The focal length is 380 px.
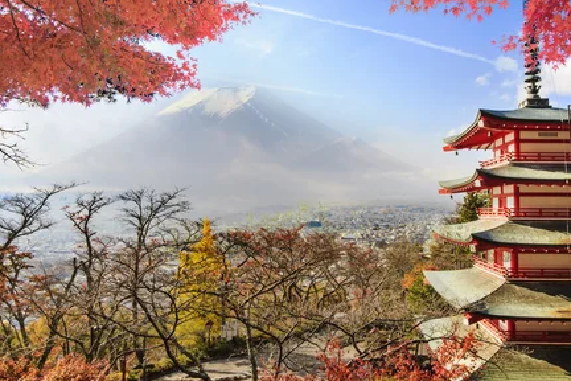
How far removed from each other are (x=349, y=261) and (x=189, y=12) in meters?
17.9

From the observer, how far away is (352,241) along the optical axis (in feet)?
76.6

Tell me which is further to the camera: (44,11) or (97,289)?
(97,289)

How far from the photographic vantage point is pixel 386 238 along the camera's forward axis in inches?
1429

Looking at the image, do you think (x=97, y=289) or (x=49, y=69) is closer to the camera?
(x=49, y=69)

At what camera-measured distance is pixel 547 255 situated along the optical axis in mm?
7078

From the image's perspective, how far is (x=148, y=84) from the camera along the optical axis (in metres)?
4.19

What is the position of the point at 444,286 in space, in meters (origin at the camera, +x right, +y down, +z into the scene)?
(3.86, 2.32, 8.87)

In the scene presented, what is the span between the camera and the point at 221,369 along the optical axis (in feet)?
46.2

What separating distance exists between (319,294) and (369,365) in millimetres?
16031

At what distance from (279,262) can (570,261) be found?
9669mm

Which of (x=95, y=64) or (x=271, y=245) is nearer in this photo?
(x=95, y=64)

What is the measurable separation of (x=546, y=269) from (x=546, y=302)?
0.78 m

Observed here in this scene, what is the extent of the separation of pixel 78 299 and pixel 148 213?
17.2ft

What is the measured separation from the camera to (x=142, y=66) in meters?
3.81

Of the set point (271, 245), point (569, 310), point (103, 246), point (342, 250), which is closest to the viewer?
point (569, 310)

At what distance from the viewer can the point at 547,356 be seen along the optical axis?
6.62m

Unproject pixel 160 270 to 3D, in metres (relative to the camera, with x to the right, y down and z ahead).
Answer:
(-2.95, 1.93, 9.66)

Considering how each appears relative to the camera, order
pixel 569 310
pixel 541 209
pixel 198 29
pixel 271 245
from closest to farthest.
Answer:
pixel 198 29 < pixel 569 310 < pixel 541 209 < pixel 271 245

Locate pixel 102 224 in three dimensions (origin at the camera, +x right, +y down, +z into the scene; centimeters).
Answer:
(-805, 150, 1820)

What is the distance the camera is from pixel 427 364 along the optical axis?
463 inches

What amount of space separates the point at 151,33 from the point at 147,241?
1033cm

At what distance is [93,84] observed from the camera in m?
3.46
